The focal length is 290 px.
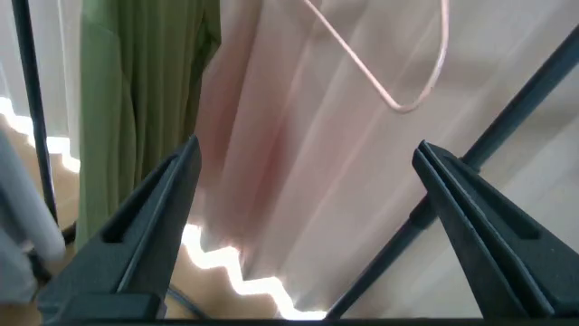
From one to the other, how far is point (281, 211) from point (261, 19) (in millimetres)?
441

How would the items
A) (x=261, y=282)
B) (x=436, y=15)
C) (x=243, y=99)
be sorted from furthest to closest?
(x=261, y=282) → (x=243, y=99) → (x=436, y=15)

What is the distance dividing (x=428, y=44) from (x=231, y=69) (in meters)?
0.357

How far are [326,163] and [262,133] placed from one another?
0.496ft

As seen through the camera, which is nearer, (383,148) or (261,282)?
(383,148)

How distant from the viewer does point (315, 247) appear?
768 mm

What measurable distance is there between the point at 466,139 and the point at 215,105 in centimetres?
49.8

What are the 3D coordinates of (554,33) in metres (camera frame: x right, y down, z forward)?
(0.369, -0.180, 0.401)

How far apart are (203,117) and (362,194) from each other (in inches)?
15.73

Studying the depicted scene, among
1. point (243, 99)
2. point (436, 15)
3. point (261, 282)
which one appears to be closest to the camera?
point (436, 15)

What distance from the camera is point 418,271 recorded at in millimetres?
715

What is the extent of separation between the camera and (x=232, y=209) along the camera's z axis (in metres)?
0.807

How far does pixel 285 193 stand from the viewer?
70.6 centimetres

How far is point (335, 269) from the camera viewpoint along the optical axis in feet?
2.573

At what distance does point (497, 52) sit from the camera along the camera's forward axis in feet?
1.414

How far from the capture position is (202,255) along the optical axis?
93.5cm

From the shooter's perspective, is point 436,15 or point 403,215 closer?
point 436,15

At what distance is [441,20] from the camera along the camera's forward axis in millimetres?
429

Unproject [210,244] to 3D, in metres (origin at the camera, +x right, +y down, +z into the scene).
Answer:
(-0.247, 0.259, 0.923)

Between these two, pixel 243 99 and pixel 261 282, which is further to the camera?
pixel 261 282

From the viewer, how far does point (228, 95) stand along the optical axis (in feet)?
2.026

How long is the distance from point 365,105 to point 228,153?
1.117 ft

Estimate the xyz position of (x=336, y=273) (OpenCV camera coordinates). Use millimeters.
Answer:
(132, 300, 791)
